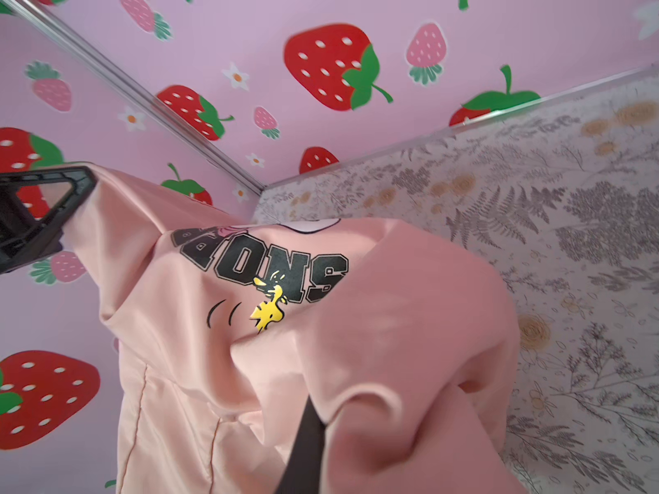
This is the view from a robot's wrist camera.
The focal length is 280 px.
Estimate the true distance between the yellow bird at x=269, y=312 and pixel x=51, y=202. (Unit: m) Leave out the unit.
0.193

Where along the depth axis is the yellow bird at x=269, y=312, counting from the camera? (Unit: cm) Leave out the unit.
18.0

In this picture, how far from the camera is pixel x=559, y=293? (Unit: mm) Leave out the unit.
327

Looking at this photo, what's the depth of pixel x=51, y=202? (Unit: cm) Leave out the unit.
21.4

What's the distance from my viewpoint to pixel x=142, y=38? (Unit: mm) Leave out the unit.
579

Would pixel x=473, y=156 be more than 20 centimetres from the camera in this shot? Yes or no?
Yes

